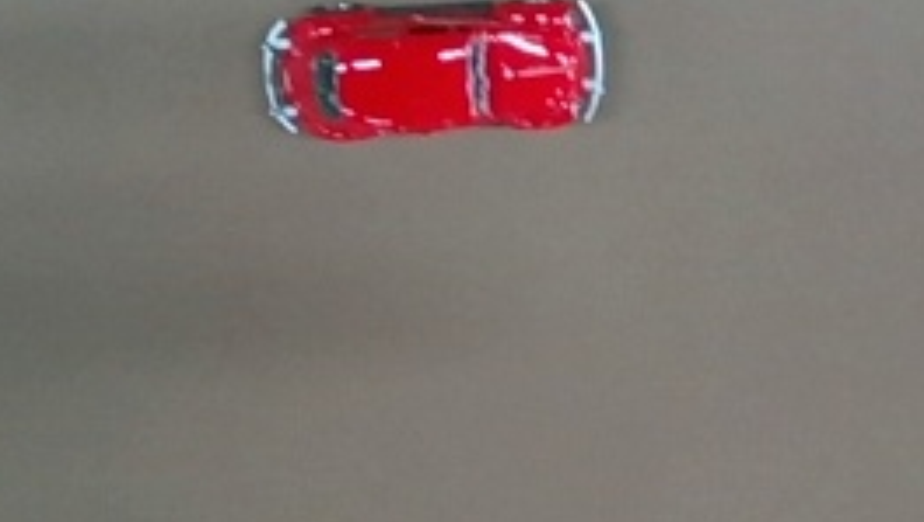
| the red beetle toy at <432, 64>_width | 42 millimeters |
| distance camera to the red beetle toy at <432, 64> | 461 millimeters |
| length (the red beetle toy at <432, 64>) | 121 millimeters |
